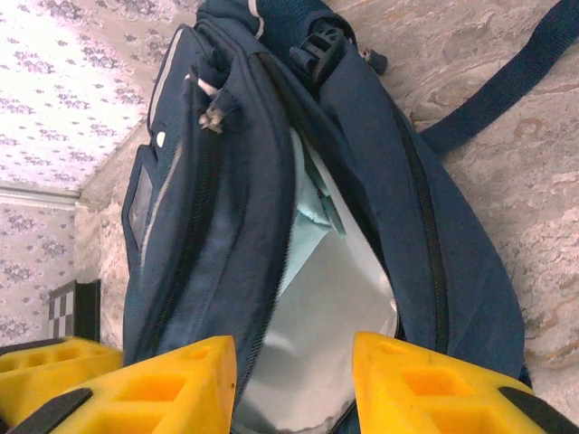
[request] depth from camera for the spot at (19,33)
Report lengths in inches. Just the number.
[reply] 17.2
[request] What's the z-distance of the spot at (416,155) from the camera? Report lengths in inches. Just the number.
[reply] 6.8
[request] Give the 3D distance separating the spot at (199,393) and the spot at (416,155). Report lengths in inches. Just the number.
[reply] 5.9
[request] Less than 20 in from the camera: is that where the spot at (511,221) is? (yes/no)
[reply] Yes
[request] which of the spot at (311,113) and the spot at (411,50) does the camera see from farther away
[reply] spot at (411,50)
